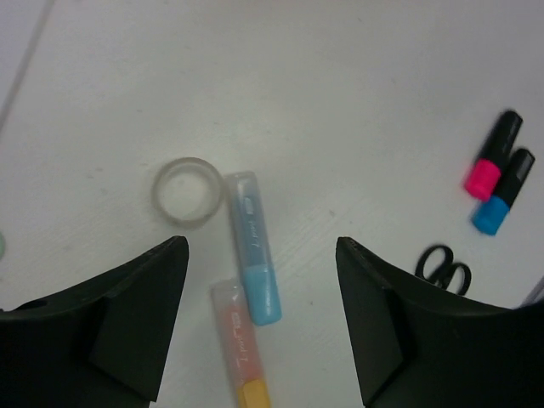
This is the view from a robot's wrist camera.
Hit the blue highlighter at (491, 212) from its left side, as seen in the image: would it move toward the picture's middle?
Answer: no
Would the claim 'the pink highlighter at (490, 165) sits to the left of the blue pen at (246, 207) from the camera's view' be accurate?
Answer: no
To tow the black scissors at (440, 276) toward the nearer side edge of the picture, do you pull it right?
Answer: yes
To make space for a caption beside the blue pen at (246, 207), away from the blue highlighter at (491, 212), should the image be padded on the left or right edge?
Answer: left
